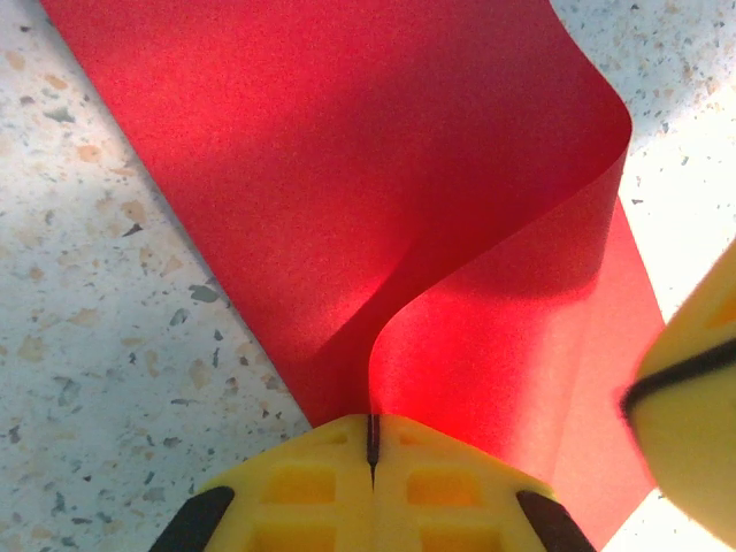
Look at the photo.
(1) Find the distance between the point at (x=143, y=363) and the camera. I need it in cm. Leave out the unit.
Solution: 7.9
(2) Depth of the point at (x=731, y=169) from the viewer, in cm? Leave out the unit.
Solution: 12.9
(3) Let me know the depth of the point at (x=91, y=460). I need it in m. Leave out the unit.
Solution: 0.077
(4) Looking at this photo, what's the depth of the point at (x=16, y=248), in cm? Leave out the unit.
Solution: 7.1
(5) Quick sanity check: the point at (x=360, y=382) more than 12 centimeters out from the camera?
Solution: no
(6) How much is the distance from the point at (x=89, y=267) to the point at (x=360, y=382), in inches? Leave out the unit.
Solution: 2.1
